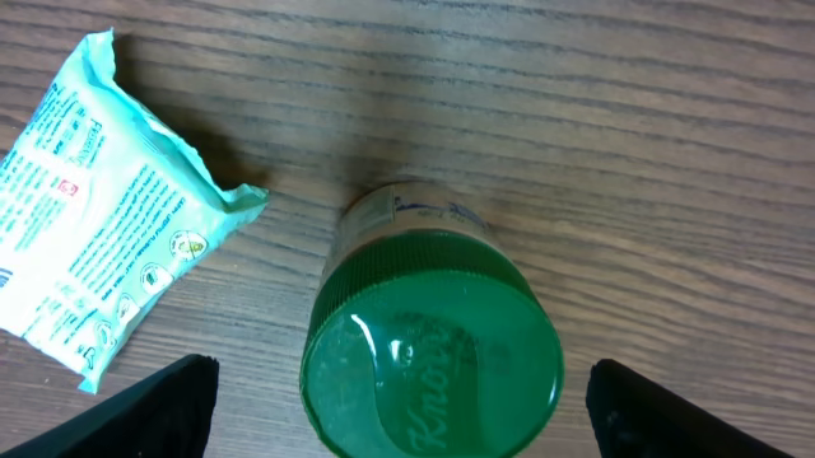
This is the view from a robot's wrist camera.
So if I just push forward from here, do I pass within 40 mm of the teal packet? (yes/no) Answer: no
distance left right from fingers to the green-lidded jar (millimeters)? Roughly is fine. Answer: right by 7 mm
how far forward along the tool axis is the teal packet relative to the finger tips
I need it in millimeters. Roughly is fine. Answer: 59 mm
